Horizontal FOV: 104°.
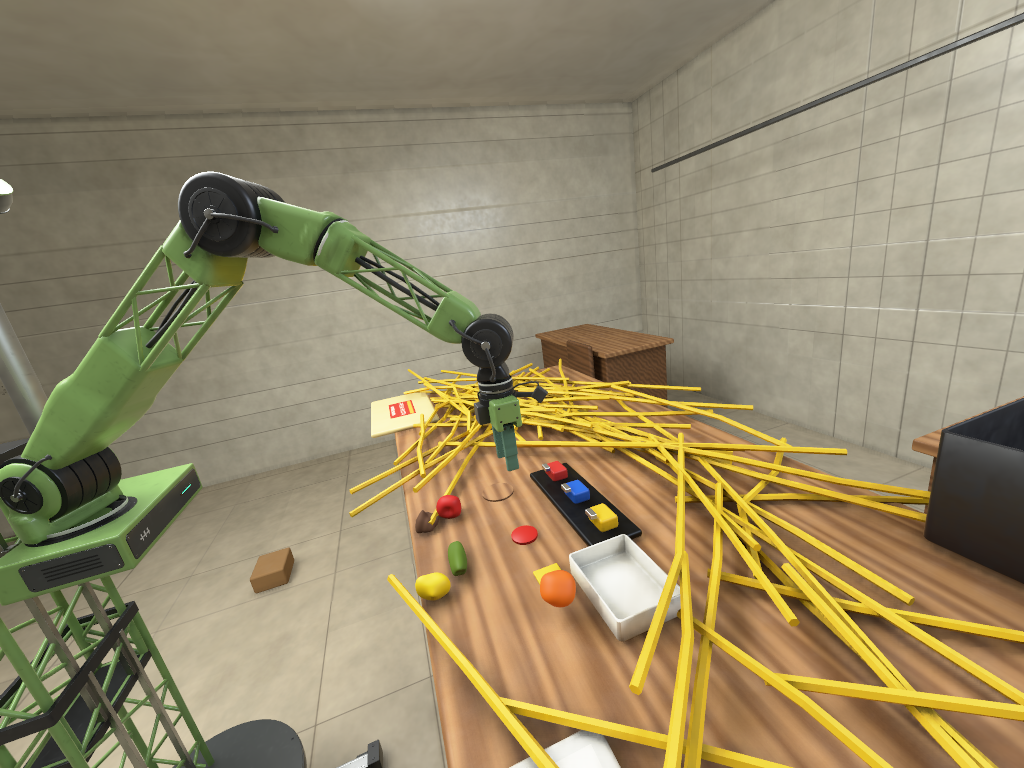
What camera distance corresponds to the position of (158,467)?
364.2cm

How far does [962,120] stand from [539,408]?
106.31 inches

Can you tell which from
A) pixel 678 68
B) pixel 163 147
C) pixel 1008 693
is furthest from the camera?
pixel 678 68

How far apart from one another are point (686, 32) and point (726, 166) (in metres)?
1.032

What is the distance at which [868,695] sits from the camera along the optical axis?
1.765 ft

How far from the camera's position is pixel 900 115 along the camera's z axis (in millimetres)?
2301

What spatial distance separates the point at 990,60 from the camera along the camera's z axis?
194.9cm

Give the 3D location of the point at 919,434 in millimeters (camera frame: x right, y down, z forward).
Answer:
(2607, 323, 2549)

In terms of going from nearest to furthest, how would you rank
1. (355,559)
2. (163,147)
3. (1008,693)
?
(1008,693) < (355,559) < (163,147)

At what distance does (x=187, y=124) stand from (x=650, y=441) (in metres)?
4.229

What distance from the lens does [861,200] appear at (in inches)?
101.02

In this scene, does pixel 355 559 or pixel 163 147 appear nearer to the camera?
pixel 355 559

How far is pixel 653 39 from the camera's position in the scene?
10.068 feet

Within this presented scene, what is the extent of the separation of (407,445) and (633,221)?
4.068 metres

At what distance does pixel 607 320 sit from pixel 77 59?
4602mm

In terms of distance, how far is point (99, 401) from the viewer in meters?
0.723

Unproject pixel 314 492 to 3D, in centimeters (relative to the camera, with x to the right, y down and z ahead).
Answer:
(-167.8, 92.2, 338.5)

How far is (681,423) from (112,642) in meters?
1.807

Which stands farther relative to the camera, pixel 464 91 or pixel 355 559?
pixel 464 91

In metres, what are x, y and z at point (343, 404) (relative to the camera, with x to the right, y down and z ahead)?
(-1.710, 0.208, 4.044)

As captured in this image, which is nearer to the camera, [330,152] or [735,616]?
[735,616]

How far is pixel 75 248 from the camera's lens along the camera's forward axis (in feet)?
10.264

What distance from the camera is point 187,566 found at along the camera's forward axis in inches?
103.99
